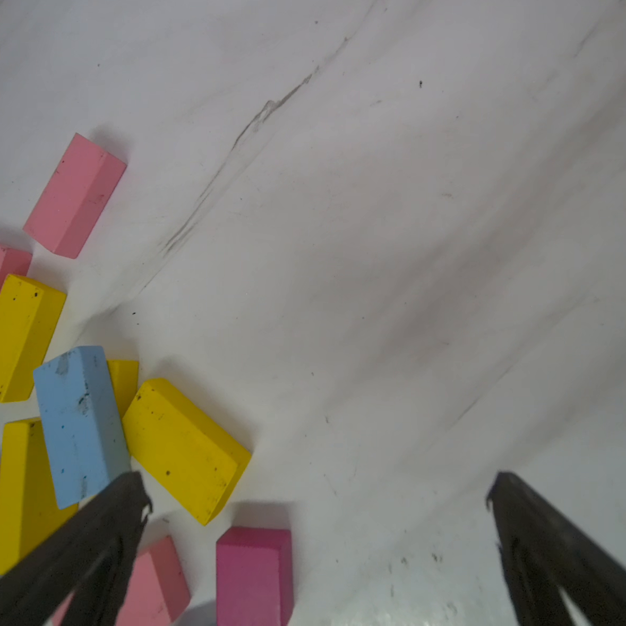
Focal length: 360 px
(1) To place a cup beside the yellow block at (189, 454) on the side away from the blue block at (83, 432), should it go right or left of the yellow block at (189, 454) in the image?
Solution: Right
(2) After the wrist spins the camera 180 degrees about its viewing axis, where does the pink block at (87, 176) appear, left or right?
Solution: Right
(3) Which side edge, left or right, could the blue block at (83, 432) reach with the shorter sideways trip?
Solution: Left
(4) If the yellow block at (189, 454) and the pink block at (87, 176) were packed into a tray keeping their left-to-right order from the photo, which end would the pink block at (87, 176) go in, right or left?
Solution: Left
